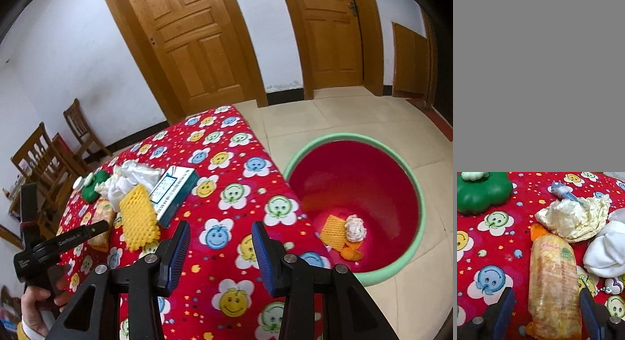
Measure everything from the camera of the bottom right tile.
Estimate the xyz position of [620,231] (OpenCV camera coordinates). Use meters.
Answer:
(0.072, -0.022, 0.125)

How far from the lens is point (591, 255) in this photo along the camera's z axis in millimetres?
135

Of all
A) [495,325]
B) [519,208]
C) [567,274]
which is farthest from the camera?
[519,208]

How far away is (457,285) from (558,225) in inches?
4.19

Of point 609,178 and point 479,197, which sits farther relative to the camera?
point 609,178

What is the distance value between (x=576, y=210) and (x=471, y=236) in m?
0.11

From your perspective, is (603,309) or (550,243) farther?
(550,243)

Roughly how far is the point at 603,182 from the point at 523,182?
16.3 centimetres

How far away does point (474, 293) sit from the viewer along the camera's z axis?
122mm

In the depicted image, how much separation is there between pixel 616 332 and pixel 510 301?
0.242ft

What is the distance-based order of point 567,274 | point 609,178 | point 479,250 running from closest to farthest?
point 567,274, point 479,250, point 609,178

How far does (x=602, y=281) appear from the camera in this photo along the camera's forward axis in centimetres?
14.7

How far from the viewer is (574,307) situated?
0.360 ft

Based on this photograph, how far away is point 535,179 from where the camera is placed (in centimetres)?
22.2

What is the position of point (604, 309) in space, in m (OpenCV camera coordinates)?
(0.039, 0.034, 0.086)

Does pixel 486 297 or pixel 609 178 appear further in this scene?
pixel 609 178

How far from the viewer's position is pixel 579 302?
0.367 feet

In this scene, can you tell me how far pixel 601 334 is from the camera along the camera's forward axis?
67 mm

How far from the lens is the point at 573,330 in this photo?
10.2cm

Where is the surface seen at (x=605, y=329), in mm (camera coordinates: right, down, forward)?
(34, 40, 70)

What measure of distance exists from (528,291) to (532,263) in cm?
2.5

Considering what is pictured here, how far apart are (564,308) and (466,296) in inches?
3.25

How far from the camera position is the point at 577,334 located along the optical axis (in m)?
0.10
